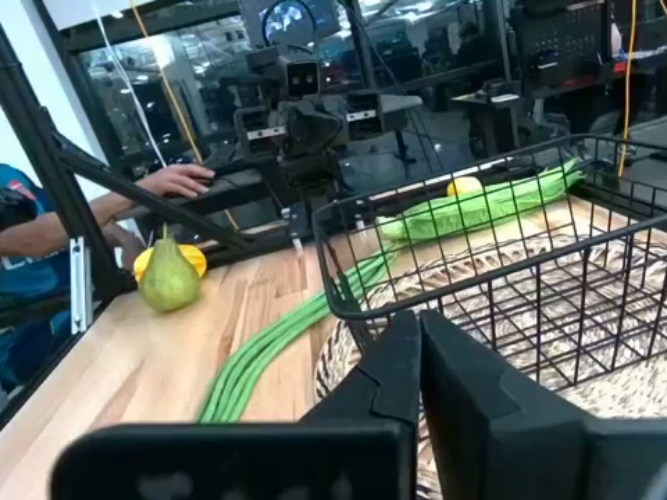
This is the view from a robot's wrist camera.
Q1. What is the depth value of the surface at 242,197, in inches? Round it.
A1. 42in

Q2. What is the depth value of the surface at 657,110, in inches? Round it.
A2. 127in

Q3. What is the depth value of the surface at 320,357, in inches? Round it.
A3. 16in

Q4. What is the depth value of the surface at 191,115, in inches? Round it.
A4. 137in

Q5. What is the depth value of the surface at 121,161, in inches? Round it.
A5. 140in

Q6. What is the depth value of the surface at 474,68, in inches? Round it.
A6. 133in

